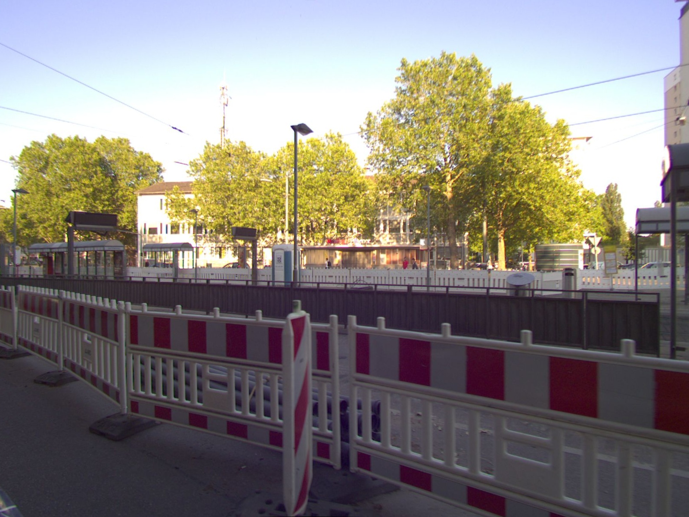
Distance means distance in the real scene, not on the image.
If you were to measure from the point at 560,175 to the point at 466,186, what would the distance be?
41.6ft

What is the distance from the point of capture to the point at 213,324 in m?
10.1

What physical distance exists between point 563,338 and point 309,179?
44057mm

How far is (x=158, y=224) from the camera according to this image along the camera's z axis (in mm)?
65491

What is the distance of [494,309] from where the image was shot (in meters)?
7.50

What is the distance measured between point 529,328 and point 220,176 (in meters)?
45.8

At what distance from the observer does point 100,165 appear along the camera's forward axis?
72.8 metres

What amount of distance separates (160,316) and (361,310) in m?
6.01

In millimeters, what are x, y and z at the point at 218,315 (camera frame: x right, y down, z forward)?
(-3426, 1508, 11479)

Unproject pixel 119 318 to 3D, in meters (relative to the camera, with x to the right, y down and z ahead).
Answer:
(-6.07, 1.56, 11.16)

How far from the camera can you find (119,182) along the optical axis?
2935 inches

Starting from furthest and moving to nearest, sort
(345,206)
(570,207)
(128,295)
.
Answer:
(345,206) → (570,207) → (128,295)

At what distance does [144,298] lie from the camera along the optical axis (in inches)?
493

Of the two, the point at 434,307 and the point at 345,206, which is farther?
the point at 345,206

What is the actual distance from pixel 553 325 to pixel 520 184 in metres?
33.7

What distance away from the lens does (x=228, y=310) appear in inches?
421

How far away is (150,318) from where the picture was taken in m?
11.0

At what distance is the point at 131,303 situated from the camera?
12885 millimetres

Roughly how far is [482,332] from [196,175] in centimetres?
5196

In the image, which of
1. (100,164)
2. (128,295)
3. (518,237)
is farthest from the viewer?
(100,164)

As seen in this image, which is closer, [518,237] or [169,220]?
[169,220]

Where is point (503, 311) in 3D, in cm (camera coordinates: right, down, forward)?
(265, 86, 744)

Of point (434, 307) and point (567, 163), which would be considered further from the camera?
point (567, 163)
